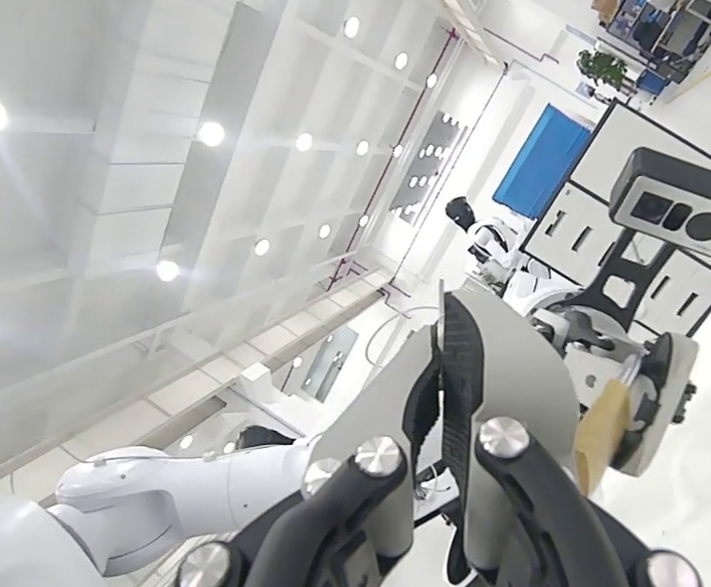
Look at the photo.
(1) I'd like the distance from the camera to the spot at pixel column 656, row 526. Use m.
Solution: 0.39 m
(2) How far does the spot at pixel column 481, row 170 sit from the spot at pixel column 144, row 25? Use m.
Solution: 4.42 m
(3) Can you tell how far the spot at pixel column 227, row 137 is from the camera? Use m.
Solution: 4.65 m
(4) depth of the spot at pixel column 53, row 40
Use m.
Solution: 3.12 m
(5) How far apart, point to point, are the spot at pixel column 417, row 235 and the spot at pixel column 53, row 40? Use m.
Solution: 4.41 m
(6) Can you tell how far the spot at pixel column 144, row 25 is from the camera? Use m.
Solution: 3.36 m
(7) Report the point-to-point distance between the spot at pixel column 227, row 137 and the spot at pixel column 480, row 32. Use m.
Solution: 3.77 m
(8) What distance separates the spot at pixel column 480, row 32 from the camera? Use m.
Solution: 6.24 m
